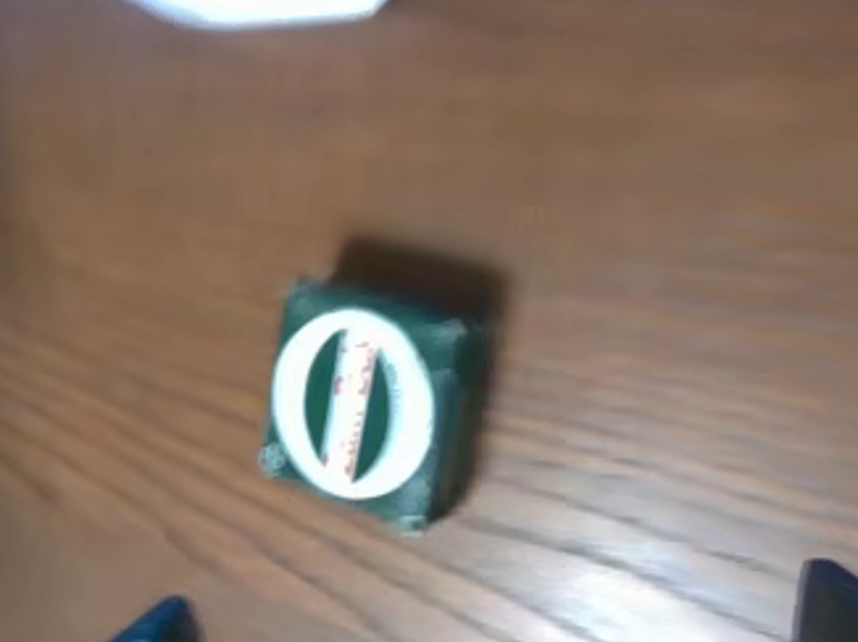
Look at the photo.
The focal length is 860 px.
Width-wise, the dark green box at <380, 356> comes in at 6.5cm.
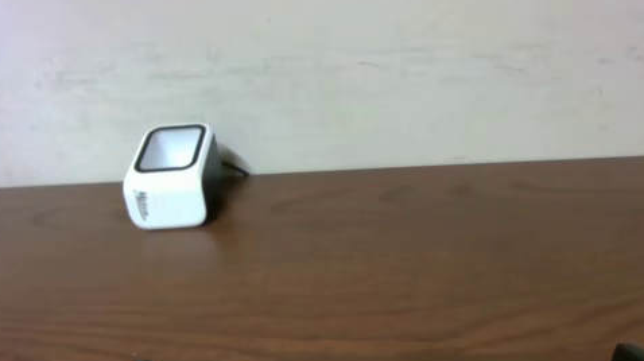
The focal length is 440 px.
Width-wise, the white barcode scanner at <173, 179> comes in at 11.3cm.
